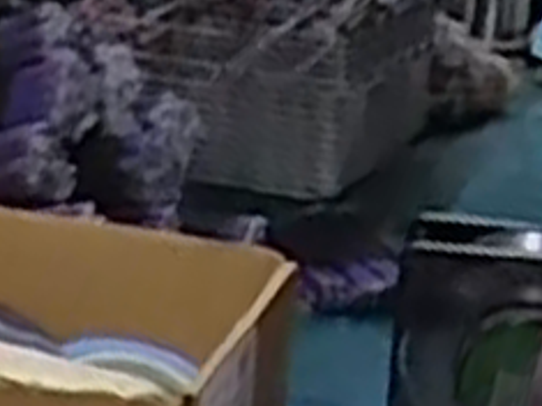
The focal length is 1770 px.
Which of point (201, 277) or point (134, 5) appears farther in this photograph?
point (134, 5)

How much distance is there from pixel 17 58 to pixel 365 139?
32.6cm

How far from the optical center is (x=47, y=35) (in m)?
1.00

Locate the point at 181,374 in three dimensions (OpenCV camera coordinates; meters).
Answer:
(-0.040, 0.076, 0.794)

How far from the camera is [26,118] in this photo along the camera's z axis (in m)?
0.95

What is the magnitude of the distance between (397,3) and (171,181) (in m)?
0.31

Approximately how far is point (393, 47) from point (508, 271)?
0.54 m

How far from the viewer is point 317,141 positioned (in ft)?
3.98

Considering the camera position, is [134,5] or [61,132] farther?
[134,5]

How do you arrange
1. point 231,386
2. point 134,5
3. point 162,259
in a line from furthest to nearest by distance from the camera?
point 134,5 > point 162,259 > point 231,386

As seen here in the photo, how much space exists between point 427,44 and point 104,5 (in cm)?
26.9

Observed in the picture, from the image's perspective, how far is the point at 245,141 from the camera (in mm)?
1197

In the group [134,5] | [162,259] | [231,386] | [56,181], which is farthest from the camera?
[134,5]

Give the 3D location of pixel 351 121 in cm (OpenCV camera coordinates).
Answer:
(5.5, -5.6, 121.8)

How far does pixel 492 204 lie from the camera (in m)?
1.34

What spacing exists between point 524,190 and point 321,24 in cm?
24.4

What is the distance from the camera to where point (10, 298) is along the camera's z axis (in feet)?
2.90

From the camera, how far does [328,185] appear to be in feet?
4.03

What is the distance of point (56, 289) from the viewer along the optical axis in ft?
2.85

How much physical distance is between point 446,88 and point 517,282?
67.3 centimetres

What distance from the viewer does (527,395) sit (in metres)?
0.76

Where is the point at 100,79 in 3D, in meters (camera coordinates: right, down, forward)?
(-0.098, -0.071, 1.019)

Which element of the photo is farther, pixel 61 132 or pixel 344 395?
pixel 61 132
